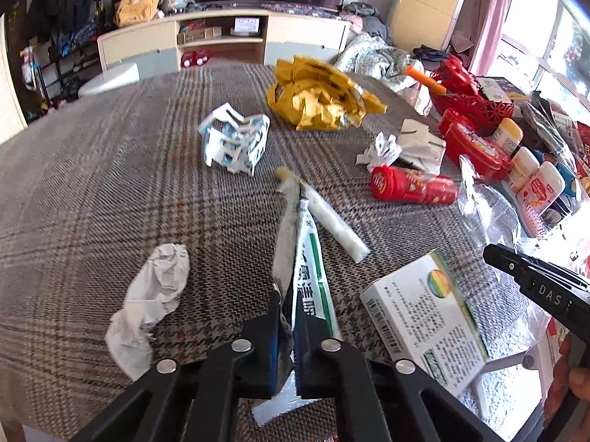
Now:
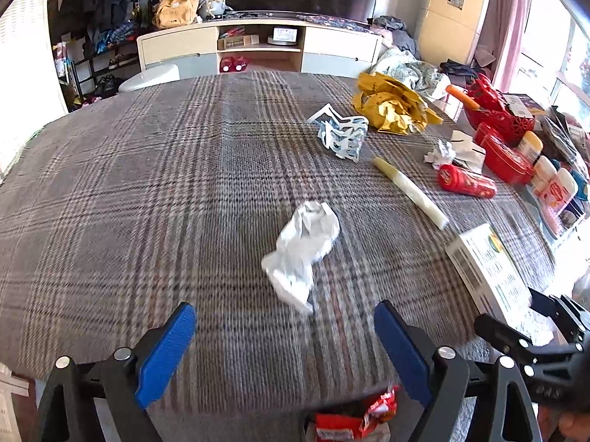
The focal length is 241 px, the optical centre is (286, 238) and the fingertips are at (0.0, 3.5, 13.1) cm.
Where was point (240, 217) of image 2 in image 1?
[105, 263]
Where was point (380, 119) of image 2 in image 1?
[295, 115]
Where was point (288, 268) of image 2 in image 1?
[127, 331]
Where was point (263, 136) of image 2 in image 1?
[155, 153]
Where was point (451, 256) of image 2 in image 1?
[366, 305]
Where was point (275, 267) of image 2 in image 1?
[116, 330]
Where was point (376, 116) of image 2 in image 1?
[290, 111]
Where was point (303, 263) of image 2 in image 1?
[140, 327]
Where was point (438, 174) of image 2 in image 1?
[371, 180]
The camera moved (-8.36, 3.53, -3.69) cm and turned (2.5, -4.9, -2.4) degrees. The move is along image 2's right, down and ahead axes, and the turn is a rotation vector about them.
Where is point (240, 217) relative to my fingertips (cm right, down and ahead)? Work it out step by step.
Match in image 1: (105, 263)
Lens distortion: too large to triangulate
Depth by eye ≈ 18.5 cm
Right of the camera = (x - centre x) × depth / focal length = (240 - 286) × 18.5 / 241 = -3.5 cm
Down from the camera = (y - centre y) × depth / focal length = (217 - 238) × 18.5 / 241 = -1.6 cm
Offset = (right, down, depth) - fingertips = (-3.5, -1.6, 18.5) - (0.0, 3.5, 13.1) = (-3.5, -5.1, 5.4) cm
Would the fingertips close on that exact spot? no
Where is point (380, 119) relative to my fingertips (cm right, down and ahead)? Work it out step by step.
Match in image 1: (295, 115)
Lens distortion: too large to triangulate
Depth by eye ≈ 26.0 cm
Right of the camera ≈ 11.8 cm
Down from the camera ≈ -14.9 cm
Offset = (right, down, depth) - fingertips = (11.8, -14.9, 26.0) - (0.0, 3.5, 13.1) = (11.8, -18.4, 12.9) cm
Would the fingertips close on that exact spot? no
